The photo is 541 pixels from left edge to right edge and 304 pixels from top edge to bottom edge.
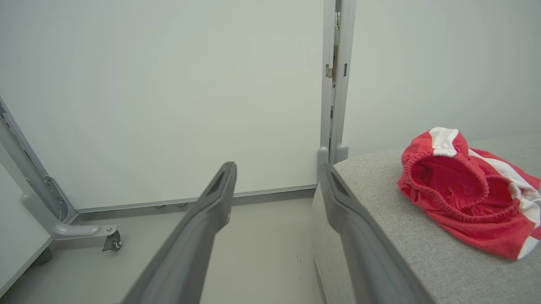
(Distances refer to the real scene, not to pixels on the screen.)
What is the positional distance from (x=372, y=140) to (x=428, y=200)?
492 mm

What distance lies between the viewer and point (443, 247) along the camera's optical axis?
23.4 centimetres

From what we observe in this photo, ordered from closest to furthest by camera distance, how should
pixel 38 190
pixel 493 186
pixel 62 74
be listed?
1. pixel 493 186
2. pixel 62 74
3. pixel 38 190

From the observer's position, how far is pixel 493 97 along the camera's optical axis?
672 millimetres

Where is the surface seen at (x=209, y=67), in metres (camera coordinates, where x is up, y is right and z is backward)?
(0.236, -0.172, -0.582)

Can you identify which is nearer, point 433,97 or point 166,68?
point 166,68

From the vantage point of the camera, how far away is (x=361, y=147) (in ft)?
2.39

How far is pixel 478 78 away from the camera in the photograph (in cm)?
64.1

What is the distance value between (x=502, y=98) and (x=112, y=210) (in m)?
1.55

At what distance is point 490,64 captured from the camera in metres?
0.62

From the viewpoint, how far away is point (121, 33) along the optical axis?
20.62 inches

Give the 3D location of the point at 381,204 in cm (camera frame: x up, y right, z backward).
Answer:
(-8.2, 17.0, -31.5)

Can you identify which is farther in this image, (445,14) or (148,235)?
(148,235)

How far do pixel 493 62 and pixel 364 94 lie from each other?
42.5 centimetres

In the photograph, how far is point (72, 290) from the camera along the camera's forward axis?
0.57m

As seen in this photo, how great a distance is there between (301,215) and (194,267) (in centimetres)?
73.3

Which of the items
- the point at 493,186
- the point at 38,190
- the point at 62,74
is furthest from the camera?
the point at 38,190

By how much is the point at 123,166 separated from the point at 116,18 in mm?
449

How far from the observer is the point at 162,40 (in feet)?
1.77

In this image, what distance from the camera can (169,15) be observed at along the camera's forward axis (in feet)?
1.70

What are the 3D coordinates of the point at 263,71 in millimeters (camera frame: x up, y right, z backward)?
(232, -21, -597)

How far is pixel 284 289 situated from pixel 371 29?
2.435 feet

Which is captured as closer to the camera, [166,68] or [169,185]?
[166,68]
